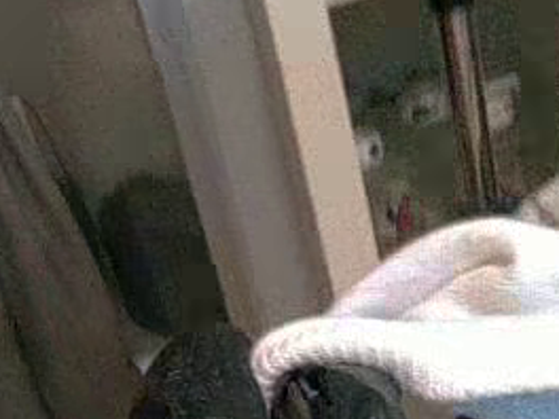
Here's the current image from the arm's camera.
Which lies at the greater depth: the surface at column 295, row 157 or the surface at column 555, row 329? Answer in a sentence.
The surface at column 295, row 157 is the more distant one.

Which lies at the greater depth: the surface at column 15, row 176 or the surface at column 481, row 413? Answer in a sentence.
The surface at column 15, row 176 is the more distant one.

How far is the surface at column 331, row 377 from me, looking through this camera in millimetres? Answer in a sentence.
It's roughly 81 millimeters from the lens.

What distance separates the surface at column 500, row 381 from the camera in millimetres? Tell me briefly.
84 millimeters from the camera.

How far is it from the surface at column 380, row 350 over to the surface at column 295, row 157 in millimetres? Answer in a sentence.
I'd say 959 millimeters.

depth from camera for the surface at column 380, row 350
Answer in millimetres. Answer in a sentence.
I'd estimate 84 millimeters.

